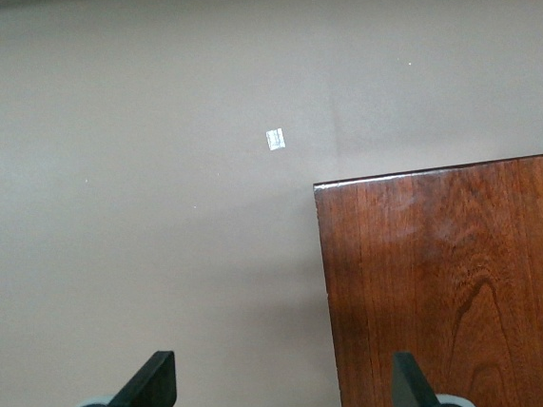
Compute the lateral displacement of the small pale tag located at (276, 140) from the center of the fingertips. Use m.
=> Left: 0.038 m
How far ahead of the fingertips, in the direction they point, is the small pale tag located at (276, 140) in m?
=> About 0.414 m
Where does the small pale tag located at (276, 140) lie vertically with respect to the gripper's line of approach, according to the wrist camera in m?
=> Up: 0.151 m
